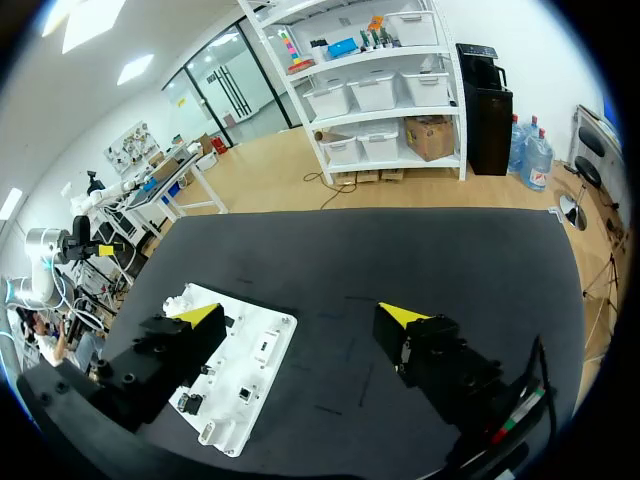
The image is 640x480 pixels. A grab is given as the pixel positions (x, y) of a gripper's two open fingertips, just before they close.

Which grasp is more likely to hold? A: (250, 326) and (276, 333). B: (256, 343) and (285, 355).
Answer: B

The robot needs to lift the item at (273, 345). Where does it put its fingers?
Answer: [[261, 372], [280, 326]]

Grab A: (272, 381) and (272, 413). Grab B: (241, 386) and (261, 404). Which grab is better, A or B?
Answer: B

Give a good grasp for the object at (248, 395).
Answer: [[250, 410], [251, 380]]

